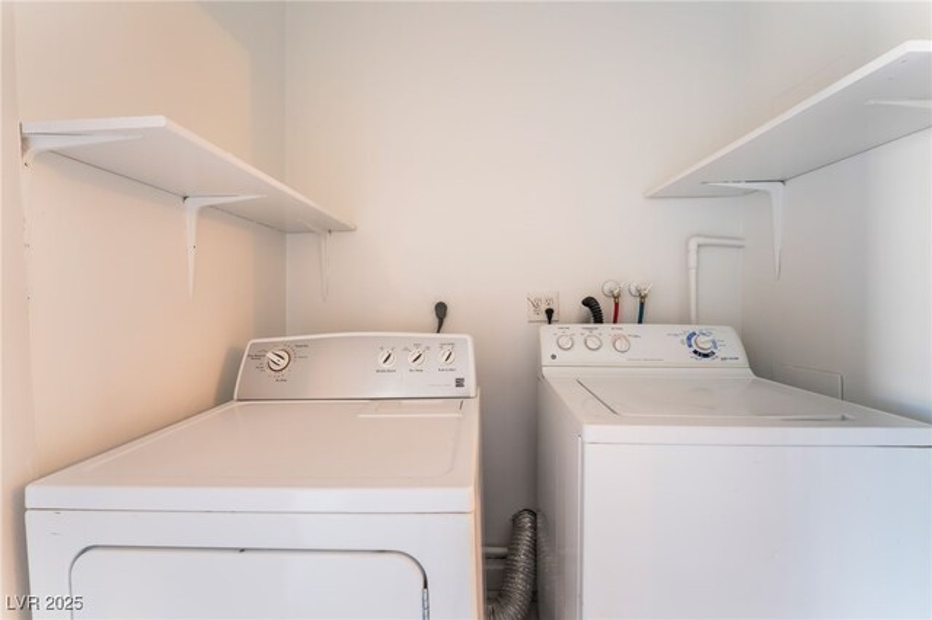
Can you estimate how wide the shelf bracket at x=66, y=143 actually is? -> About 2.4cm.
